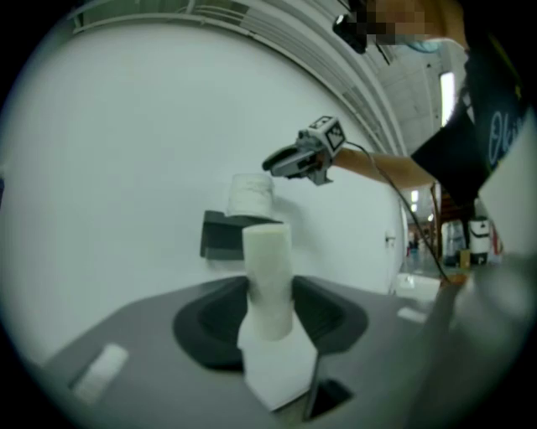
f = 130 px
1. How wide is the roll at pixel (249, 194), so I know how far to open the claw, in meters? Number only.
0.093
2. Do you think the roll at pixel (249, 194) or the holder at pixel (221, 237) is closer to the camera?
roll
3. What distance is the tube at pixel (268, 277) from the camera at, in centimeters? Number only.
8.8
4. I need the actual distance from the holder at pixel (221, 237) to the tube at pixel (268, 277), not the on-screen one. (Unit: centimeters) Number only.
23.1
